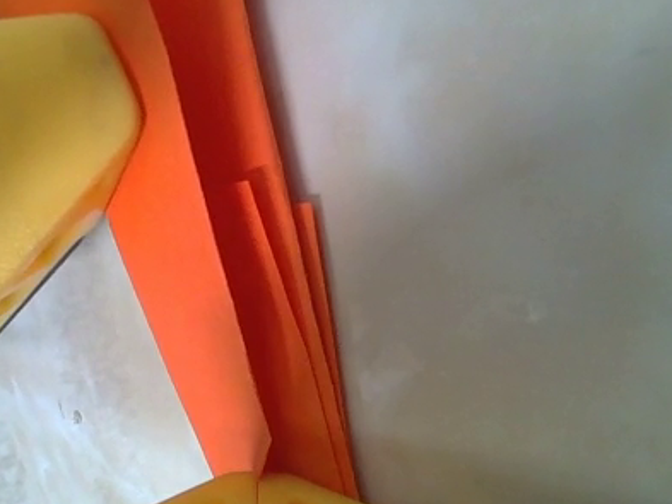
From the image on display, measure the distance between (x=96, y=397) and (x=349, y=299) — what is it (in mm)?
86

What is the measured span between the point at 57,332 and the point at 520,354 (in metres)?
0.119

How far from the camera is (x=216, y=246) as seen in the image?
84 millimetres

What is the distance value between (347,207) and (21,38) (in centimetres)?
4.1

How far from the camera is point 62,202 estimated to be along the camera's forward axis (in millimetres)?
74

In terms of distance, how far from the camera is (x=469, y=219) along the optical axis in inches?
2.59

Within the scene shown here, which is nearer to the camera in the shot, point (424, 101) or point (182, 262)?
point (424, 101)

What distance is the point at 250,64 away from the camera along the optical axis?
77mm

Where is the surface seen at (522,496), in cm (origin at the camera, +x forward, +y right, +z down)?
(6.8, 1.8, 2.4)

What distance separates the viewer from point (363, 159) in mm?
73

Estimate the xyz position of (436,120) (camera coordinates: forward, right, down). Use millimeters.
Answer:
(66, 9, -13)

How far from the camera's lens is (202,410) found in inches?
3.93

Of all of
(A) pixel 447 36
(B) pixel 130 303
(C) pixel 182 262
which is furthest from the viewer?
(B) pixel 130 303

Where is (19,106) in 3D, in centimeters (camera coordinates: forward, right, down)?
(6.9, -3.4, -1.6)

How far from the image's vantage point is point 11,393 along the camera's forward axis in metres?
0.189

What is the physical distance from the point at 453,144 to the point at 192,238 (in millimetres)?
38

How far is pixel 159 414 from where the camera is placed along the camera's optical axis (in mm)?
121

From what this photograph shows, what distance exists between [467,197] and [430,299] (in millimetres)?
12

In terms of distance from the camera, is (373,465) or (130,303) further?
(130,303)

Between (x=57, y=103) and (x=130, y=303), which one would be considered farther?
(x=130, y=303)

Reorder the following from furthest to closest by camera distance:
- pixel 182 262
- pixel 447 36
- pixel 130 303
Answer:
pixel 130 303 → pixel 182 262 → pixel 447 36

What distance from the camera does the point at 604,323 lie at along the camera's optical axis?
59mm
